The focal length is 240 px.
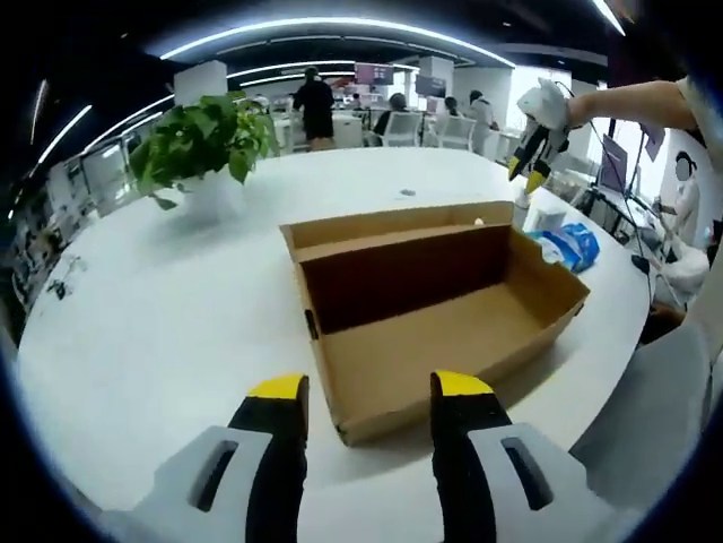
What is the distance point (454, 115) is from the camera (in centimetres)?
269.6

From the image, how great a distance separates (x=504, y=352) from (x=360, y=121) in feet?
10.580

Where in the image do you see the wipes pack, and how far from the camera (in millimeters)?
[572,244], 359 millimeters

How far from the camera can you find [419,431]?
177mm

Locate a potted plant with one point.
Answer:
[209, 136]

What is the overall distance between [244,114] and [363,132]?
283.4cm

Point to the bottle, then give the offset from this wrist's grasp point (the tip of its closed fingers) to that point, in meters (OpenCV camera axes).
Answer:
(520, 210), offset (0.283, -0.160, 0.250)

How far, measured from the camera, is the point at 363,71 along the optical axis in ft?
7.969

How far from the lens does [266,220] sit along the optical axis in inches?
18.36

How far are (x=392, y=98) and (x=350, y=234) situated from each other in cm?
249.7

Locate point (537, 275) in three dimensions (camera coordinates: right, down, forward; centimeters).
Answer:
(22.4, 0.8, 26.5)

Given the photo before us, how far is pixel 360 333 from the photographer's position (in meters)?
0.261

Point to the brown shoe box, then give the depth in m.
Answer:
[443, 330], 0.265 m

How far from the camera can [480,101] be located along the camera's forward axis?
8.948 ft

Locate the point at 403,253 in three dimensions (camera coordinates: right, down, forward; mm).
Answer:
(36, -17, 257)

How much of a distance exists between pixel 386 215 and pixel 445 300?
17.9 cm

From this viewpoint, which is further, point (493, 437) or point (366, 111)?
point (366, 111)

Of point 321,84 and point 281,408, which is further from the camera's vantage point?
point 321,84

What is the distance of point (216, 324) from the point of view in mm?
258

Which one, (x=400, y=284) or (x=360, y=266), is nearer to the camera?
(x=360, y=266)

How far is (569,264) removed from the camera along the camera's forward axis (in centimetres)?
32.6
